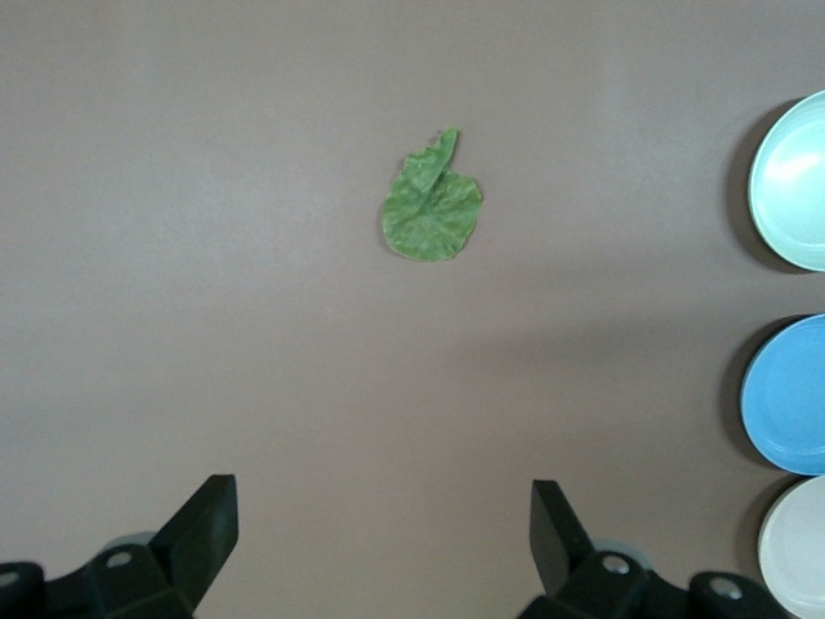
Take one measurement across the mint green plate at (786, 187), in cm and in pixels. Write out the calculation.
True span ≈ 15.9 cm
Edge pixels: (786, 112), (786, 259)
Apparent span = 259 - 112 = 147 px
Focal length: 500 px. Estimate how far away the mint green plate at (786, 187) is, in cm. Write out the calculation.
Distance = focal length × true span / apparent span = 500 × 15.9 / 147 = 54.1 cm
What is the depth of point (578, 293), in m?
0.582
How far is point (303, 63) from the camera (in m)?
0.543
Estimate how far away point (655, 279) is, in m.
0.580
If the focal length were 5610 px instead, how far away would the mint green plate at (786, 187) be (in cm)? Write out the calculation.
Distance = focal length × true span / apparent span = 5610 × 15.9 / 147 = 606.8 cm
